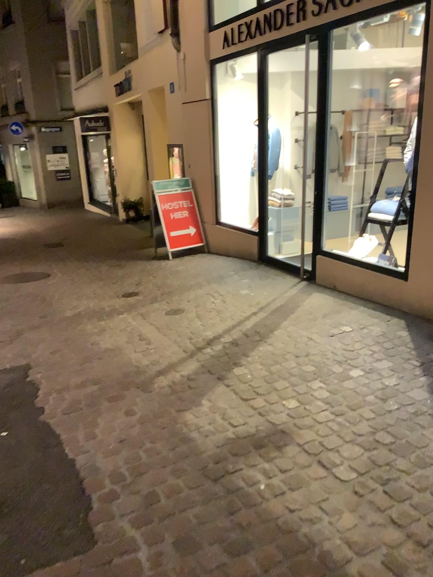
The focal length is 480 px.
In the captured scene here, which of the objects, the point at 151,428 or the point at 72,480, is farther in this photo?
the point at 151,428

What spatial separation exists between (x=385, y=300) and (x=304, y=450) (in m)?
2.37

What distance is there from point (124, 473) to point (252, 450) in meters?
0.62

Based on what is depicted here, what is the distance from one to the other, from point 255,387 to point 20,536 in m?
1.54

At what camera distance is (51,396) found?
3.01m

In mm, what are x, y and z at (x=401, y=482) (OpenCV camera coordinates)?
(790, 851, 2039)

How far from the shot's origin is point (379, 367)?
3152mm

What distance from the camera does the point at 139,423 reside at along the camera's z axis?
2.64 meters

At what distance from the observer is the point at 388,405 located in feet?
8.77

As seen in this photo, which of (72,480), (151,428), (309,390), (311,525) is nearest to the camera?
(311,525)

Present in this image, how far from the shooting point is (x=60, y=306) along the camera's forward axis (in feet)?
16.3

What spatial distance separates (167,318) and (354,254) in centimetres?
196

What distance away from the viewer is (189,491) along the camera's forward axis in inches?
81.5

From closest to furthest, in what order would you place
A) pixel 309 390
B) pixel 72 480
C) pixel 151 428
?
pixel 72 480, pixel 151 428, pixel 309 390

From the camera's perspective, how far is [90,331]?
4.19 meters

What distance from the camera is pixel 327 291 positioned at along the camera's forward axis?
486cm

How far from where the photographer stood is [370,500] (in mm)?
1951

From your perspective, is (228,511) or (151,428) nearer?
(228,511)

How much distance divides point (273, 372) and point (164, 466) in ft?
3.79

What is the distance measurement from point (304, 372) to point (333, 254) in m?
2.08

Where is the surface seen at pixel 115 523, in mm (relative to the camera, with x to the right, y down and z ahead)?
(-399, 956, 1903)

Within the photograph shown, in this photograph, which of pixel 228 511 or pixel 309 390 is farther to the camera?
pixel 309 390

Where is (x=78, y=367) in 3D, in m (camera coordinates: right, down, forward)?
(-0.98, 0.61, 3.43)
